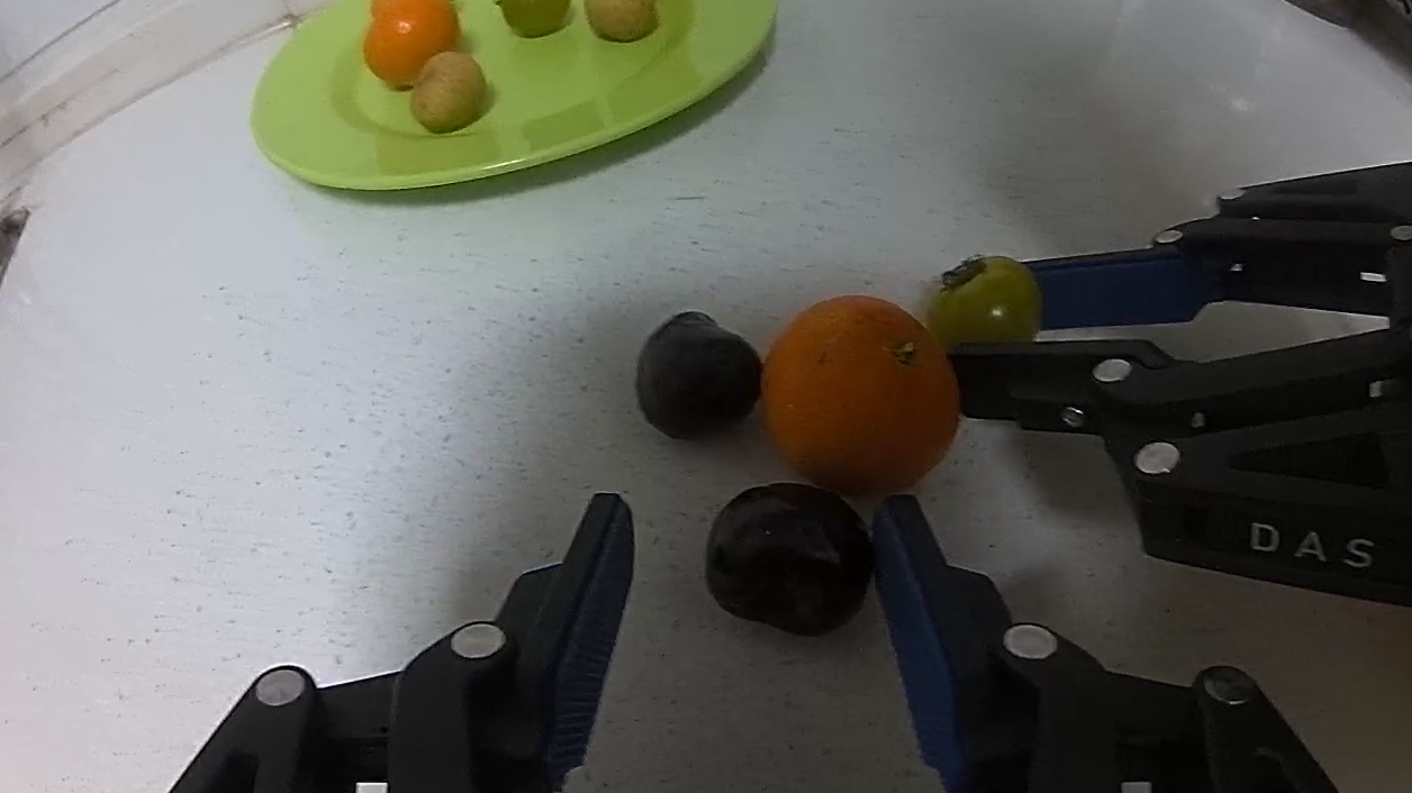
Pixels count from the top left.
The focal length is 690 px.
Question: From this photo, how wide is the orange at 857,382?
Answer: 3.8 cm

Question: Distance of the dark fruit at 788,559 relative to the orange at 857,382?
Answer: 3.5 cm

